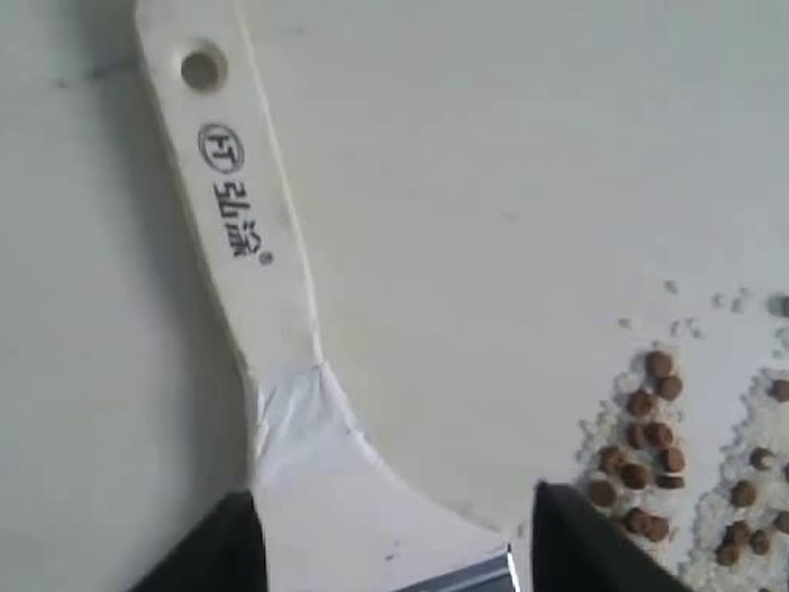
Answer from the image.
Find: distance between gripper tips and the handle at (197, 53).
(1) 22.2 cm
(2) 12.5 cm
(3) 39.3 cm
2
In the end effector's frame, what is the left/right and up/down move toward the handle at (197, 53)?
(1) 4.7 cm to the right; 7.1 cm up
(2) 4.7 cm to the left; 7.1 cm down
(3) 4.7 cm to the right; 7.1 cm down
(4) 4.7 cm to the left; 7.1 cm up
4
